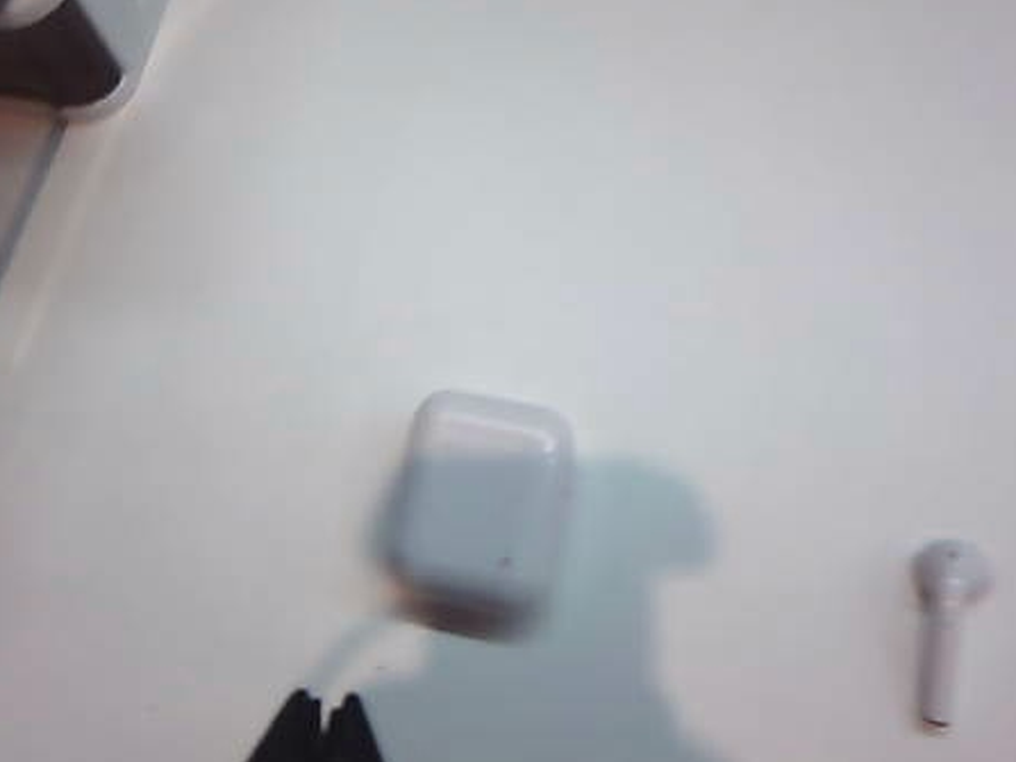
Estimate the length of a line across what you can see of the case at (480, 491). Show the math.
Actual size ≈ 6.3 cm
Edge pixels: (447, 633), (502, 398)
Size in pixels = √((502 − 447)² + (633 − 398)²) = 241 px
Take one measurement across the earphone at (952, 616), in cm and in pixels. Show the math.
Actual size ≈ 4.5 cm
Edge pixels: (952, 540), (952, 726)
Size in pixels = 726 − 540 = 186 px
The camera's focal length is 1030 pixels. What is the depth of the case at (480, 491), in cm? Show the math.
Depth = focal length × actual size ÷ size in pixels = 1030 × 6.3 ÷ 241 = 26.9 cm
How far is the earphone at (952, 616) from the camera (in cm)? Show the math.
Depth = focal length × actual size ÷ size in pixels = 1030 × 4.5 ÷ 186 = 24.9 cm
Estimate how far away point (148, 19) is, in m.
0.350
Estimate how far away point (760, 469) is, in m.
0.277
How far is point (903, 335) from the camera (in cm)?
28.7
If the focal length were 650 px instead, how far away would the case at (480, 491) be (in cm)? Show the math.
Depth = focal length × actual size ÷ size in pixels = 650 × 6.3 ÷ 241 = 17.0 cm
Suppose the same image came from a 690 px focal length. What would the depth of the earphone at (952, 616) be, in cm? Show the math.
Depth = focal length × actual size ÷ size in pixels = 690 × 4.5 ÷ 186 = 16.7 cm
